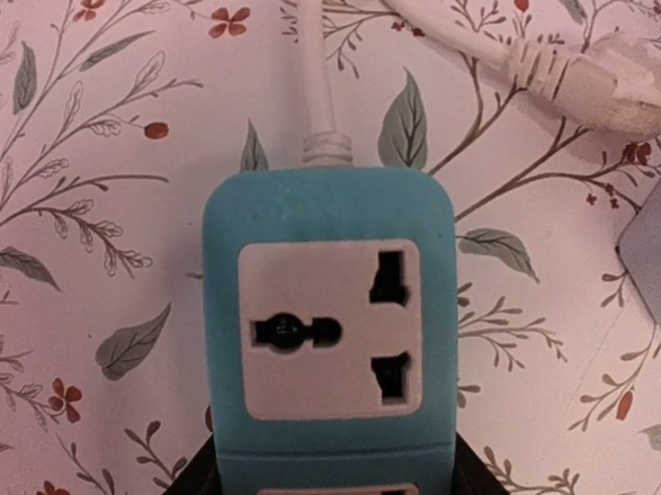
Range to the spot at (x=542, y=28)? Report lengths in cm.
10.6
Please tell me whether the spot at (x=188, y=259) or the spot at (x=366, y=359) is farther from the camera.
spot at (x=188, y=259)
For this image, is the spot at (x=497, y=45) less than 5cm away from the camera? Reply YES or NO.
NO
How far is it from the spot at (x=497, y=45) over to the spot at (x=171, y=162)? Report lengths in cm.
10.7
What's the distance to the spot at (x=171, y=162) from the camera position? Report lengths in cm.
10.2
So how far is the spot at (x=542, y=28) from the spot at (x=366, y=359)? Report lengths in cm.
12.5
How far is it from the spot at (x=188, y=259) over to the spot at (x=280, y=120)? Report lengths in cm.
4.6
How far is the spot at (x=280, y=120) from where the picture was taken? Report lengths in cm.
10.3
